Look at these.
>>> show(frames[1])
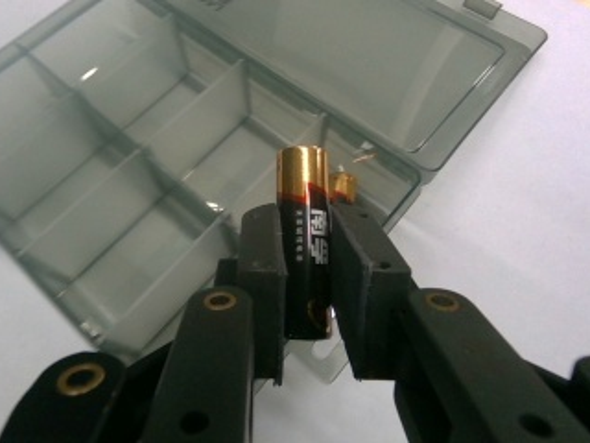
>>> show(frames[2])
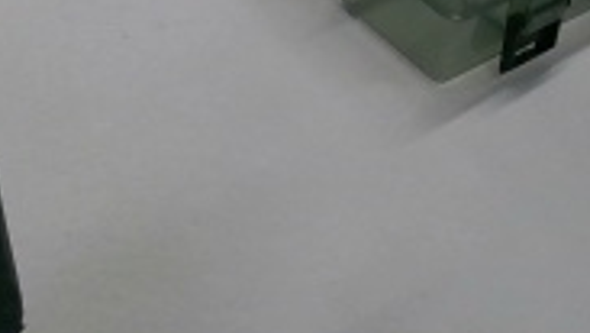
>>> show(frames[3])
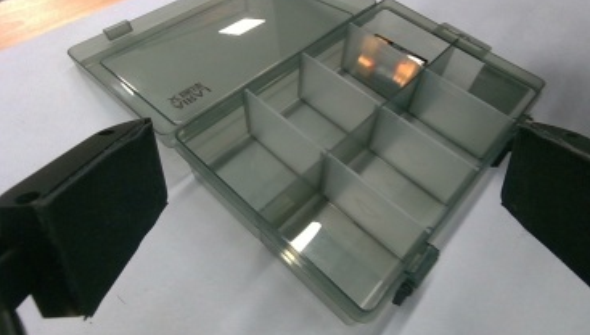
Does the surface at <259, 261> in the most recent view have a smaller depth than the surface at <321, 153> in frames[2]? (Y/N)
Y

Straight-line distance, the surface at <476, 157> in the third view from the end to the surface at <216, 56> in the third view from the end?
146 mm

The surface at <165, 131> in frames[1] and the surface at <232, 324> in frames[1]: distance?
129 mm

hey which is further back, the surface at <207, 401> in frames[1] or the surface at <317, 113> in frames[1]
the surface at <317, 113> in frames[1]

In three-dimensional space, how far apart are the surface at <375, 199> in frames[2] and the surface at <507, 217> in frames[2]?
44 mm

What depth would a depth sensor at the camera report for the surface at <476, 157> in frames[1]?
215 mm

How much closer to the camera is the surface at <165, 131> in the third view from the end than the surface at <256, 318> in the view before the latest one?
34 mm

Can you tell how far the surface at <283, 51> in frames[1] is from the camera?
237 mm

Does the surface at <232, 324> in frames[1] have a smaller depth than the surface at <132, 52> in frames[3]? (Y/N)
Y

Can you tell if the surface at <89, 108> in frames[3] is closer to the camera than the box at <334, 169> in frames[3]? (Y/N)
N

